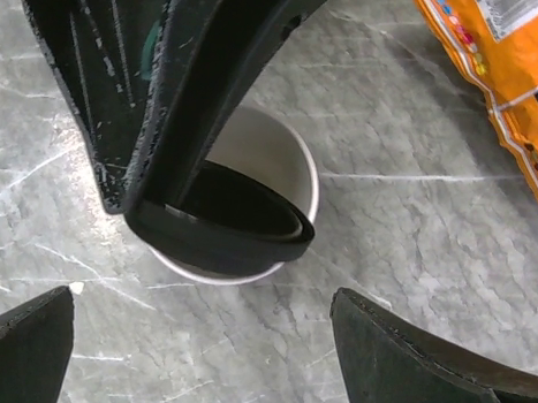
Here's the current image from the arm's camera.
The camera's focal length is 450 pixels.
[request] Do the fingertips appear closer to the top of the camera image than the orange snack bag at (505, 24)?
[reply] No.
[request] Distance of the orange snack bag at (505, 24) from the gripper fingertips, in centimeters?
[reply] Distance is 22.6 centimeters.
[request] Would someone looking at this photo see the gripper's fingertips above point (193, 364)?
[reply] Yes.
